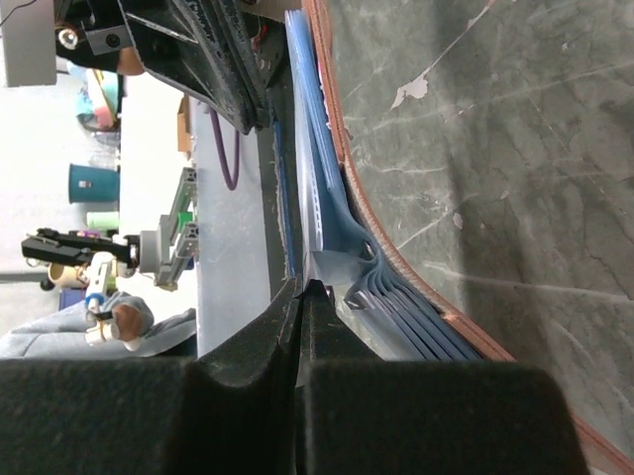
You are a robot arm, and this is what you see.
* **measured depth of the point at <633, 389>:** 0.132 m
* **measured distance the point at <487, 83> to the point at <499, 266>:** 0.081 m
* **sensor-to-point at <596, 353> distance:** 0.143 m
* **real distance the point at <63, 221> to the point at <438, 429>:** 3.100 m
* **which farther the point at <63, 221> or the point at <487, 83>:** The point at <63, 221>
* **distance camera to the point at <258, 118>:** 0.162 m
